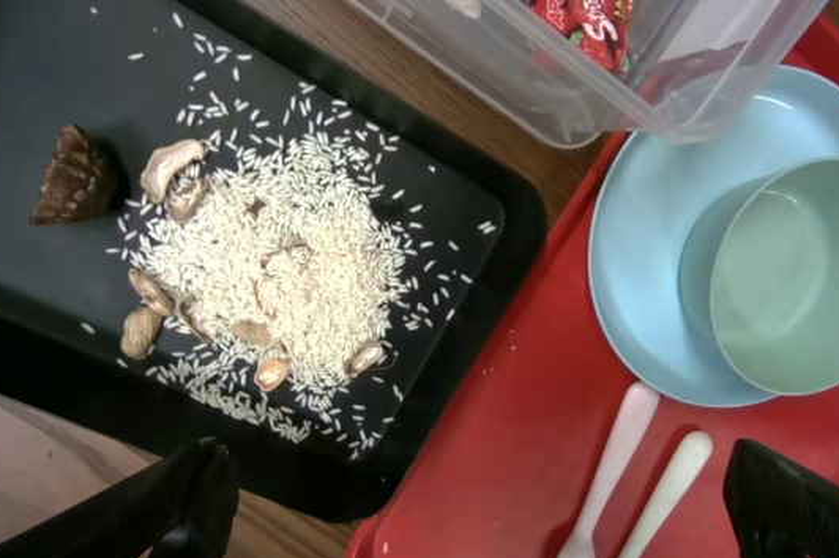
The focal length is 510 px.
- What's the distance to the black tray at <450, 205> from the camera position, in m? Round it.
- approx. 0.26 metres
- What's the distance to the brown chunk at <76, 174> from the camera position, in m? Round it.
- approx. 0.21 metres
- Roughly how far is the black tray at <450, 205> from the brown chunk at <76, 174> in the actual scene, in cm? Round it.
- approx. 16 centimetres
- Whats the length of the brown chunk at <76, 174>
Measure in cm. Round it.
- approx. 4 centimetres
